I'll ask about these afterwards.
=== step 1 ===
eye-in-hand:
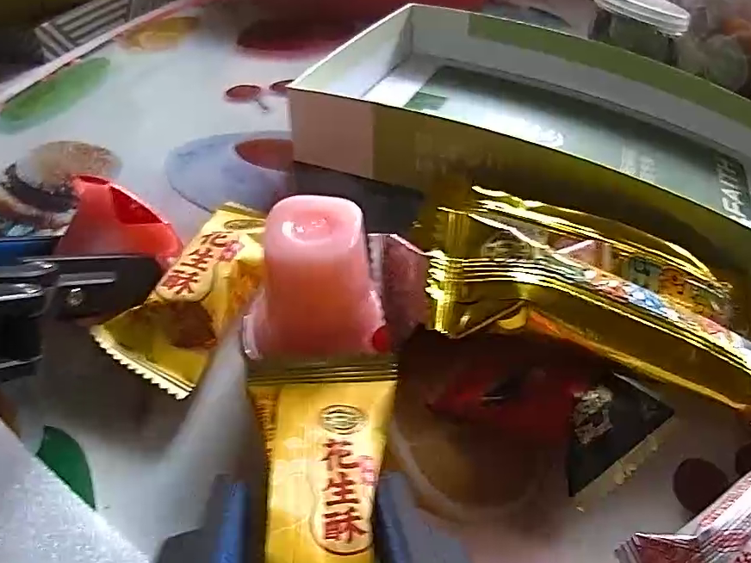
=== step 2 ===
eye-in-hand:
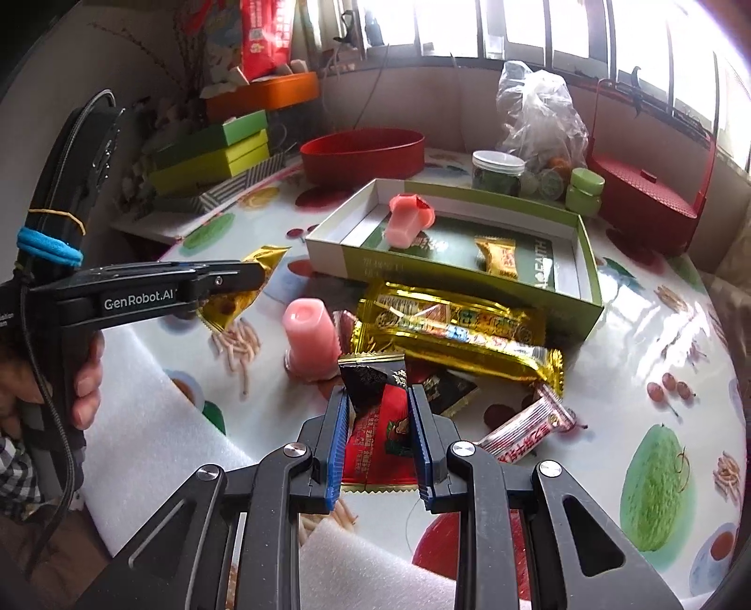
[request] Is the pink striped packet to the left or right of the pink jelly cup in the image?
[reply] Right
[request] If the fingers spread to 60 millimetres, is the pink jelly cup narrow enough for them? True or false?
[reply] True
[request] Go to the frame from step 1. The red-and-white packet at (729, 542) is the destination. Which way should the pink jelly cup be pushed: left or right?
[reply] Right
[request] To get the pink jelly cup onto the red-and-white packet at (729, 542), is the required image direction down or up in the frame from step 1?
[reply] Down
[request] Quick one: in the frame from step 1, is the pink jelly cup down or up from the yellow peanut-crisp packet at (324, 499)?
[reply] Up
